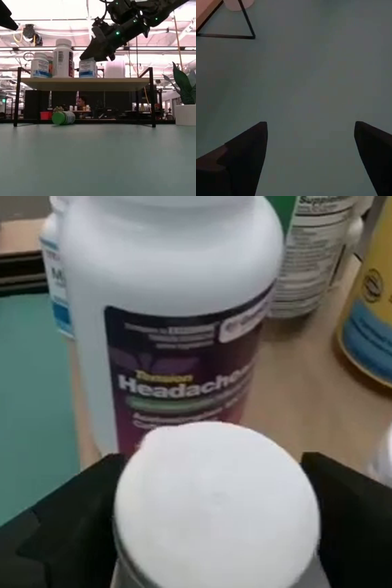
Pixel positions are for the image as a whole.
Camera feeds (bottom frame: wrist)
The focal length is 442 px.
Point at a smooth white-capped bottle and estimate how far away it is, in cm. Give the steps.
Pixel: (215, 504)
Edges: (113, 529), (319, 529)
Apparent span = 319 - 113 = 206 px
Actual span ≈ 3.8 cm
Distance from the camera = focal length * actual span / apparent span = 442 * 3.8 / 206 = 8.2 cm
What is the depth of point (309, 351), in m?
0.227
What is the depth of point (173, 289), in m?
0.106
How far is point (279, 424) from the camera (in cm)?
19.7
